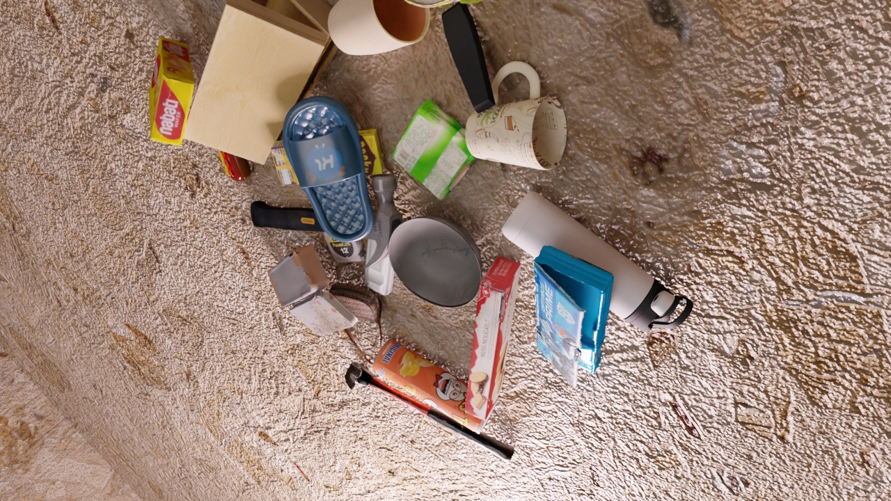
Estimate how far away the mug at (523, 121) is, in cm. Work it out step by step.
Edges: (516, 61), (516, 166)
True size parallel to the image plane ≈ 12.2 cm
Size in the image = 166 − 61 = 105 px
Focal length ≈ 640 px
Depth = focal length × true size / size in the image = 640 × 12.2 / 105 = 74.4 cm
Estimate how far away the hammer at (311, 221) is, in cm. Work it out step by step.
Edges: (251, 220), (396, 188)
True size parallel to the image plane ≈ 23.2 cm
Size in the image = √((396 − 251)² + (220 − 188)²) = 148 px
Depth = focal length × true size / size in the image = 640 × 23.2 / 148 = 100.3 cm
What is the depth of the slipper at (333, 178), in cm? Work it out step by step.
Edges: (309, 97), (350, 241)
True size parallel to the image plane ≈ 20.2 cm
Size in the image = √((350 − 309)² + (241 − 97)²) = 150 px
Depth = focal length × true size / size in the image = 640 × 20.2 / 150 = 86.2 cm
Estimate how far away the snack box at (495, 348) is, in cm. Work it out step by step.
Edges: (503, 257), (477, 417)
True size parallel to the image plane ≈ 24.2 cm
Size in the image = √((503 − 477)² + (417 − 257)²) = 162 px
Depth = focal length × true size / size in the image = 640 × 24.2 / 162 = 95.6 cm
